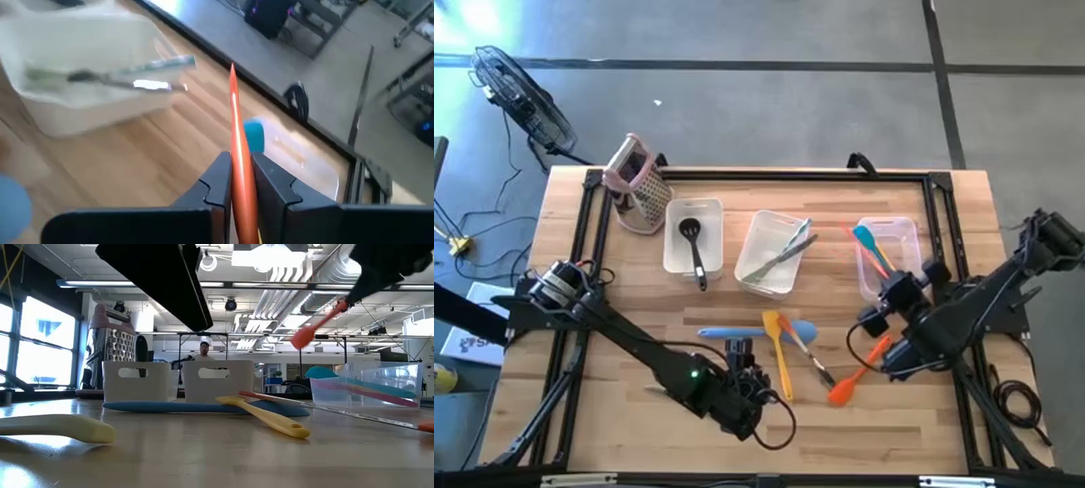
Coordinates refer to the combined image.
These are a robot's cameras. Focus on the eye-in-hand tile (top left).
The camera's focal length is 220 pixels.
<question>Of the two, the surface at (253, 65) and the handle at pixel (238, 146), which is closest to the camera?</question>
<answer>The handle at pixel (238, 146)</answer>
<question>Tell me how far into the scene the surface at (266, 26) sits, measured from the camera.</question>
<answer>About 2.75 m</answer>
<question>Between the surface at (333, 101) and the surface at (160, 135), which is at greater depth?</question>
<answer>The surface at (333, 101)</answer>
